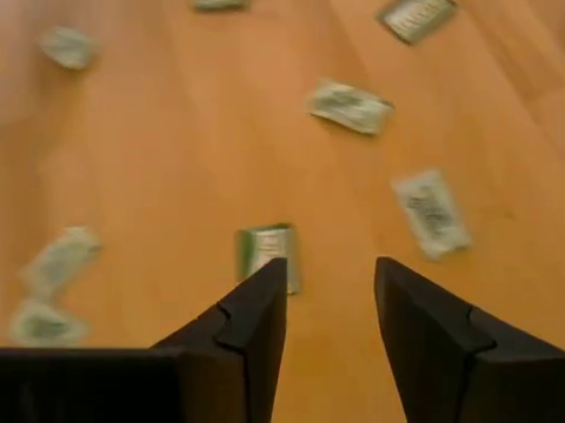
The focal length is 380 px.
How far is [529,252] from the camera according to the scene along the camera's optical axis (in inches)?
9.42

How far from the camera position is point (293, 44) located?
0.326 m

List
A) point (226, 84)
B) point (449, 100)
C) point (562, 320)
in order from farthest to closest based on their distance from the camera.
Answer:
point (226, 84)
point (449, 100)
point (562, 320)

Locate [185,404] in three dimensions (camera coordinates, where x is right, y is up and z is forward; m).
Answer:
(-0.009, -0.019, 0.037)

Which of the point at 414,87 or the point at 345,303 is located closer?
the point at 345,303

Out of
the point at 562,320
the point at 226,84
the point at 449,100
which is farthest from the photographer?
the point at 226,84

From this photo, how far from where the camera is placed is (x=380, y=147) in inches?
11.06

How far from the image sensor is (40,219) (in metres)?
0.316

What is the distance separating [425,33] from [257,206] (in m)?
0.196

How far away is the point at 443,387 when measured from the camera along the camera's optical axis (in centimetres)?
7.1

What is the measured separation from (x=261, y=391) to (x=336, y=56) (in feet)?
0.970

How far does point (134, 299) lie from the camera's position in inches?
10.96

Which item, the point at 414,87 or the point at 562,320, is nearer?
the point at 562,320

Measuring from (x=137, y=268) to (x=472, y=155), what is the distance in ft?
0.845

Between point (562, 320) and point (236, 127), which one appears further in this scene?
point (236, 127)

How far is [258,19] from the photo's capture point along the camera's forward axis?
0.341 metres

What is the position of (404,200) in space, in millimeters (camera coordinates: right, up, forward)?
(86, 8, 265)

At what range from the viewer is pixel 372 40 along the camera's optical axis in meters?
0.312

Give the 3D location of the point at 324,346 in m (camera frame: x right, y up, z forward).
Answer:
(0.027, -0.087, 0.244)

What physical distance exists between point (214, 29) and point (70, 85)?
14.3 centimetres

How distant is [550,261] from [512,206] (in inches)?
1.64

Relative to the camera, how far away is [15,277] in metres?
0.302

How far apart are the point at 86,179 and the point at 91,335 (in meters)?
0.127
